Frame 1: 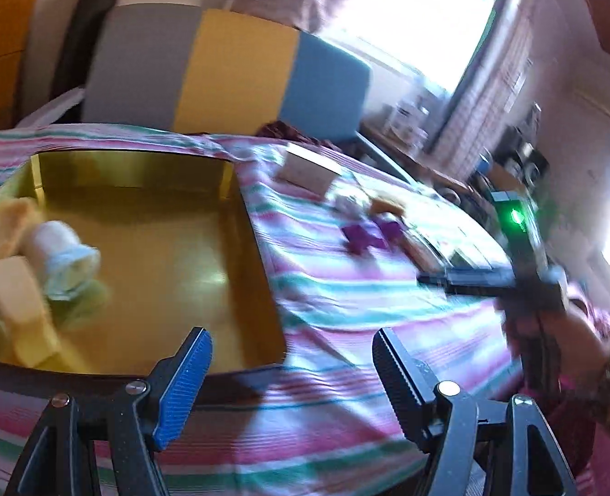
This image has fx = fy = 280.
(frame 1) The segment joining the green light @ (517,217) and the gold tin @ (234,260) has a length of 28 centimeters.
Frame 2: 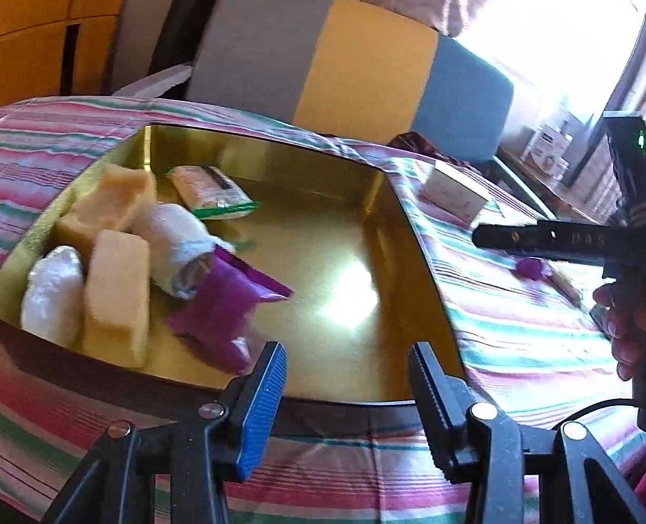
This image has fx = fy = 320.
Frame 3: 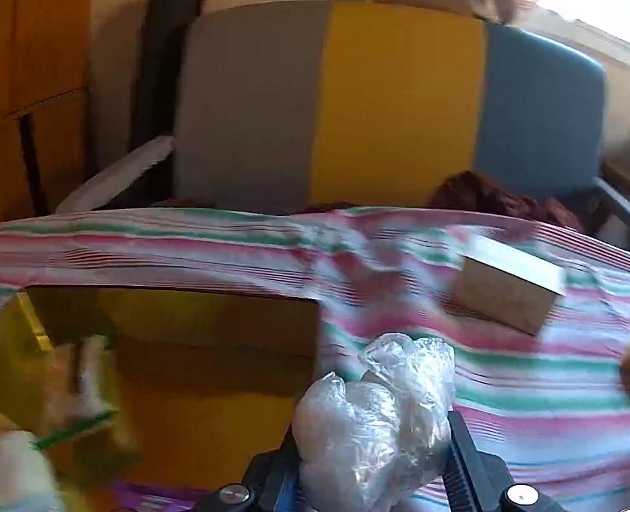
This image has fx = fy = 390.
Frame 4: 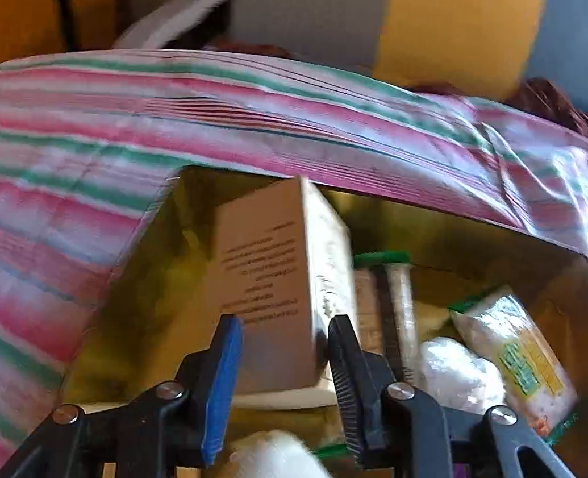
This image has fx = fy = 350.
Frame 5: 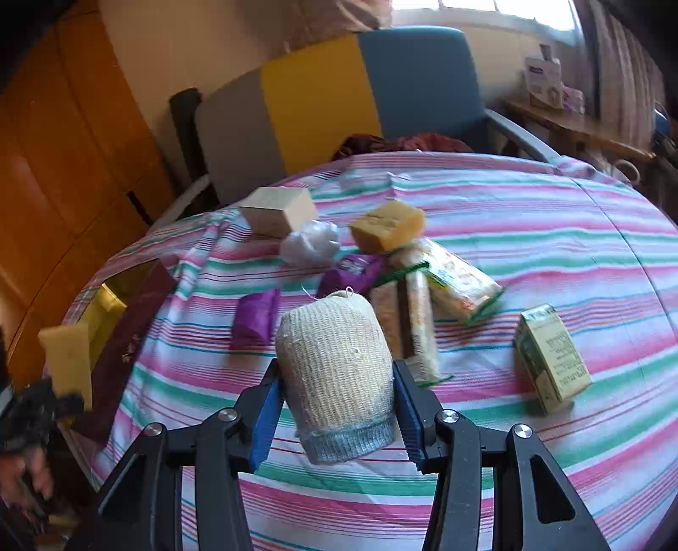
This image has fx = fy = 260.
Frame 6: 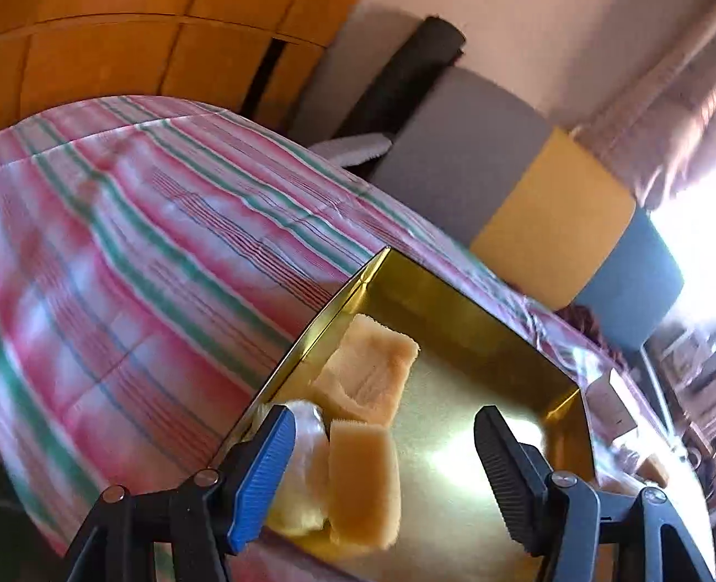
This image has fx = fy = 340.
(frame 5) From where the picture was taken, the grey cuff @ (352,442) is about 9 centimeters away.
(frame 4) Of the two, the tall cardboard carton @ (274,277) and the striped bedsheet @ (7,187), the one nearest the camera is the tall cardboard carton.
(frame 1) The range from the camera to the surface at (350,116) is 111 centimeters.
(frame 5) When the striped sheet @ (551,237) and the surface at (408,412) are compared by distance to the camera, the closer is the surface at (408,412).
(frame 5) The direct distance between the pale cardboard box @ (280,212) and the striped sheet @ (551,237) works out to 32 centimeters.
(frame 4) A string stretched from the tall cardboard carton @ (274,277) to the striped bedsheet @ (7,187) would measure 27 centimeters.
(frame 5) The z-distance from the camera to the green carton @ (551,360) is 12 centimeters.
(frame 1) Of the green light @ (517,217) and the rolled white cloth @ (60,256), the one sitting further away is the green light.
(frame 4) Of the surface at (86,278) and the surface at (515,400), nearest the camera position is the surface at (515,400).
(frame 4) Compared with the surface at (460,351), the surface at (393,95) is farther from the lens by 19 centimeters.
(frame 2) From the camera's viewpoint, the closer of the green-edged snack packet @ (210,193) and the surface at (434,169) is the green-edged snack packet @ (210,193).
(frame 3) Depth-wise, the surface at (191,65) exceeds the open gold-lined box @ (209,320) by 63 centimeters.
